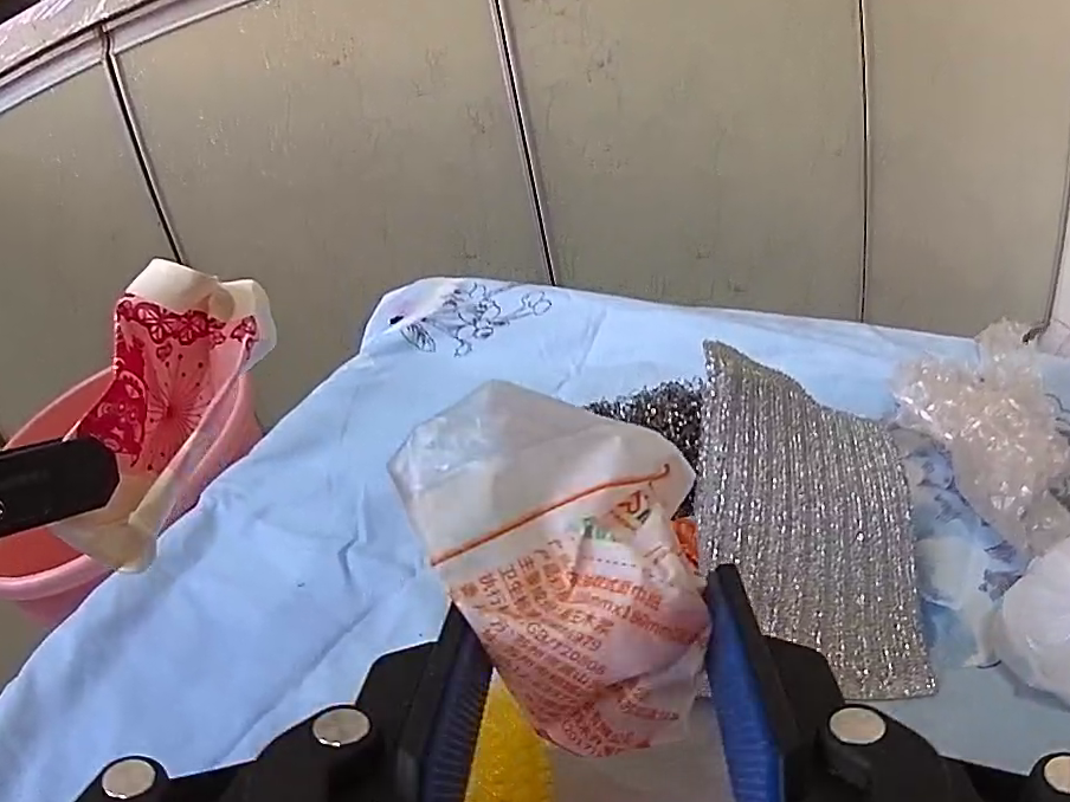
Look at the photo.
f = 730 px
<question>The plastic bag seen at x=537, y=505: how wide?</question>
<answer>about 40 millimetres</answer>
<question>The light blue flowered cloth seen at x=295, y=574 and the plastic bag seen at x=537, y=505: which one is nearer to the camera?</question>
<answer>the plastic bag</answer>
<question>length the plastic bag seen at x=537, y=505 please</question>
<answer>about 64 millimetres</answer>
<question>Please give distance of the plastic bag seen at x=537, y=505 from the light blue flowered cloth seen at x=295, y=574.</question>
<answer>about 212 millimetres</answer>
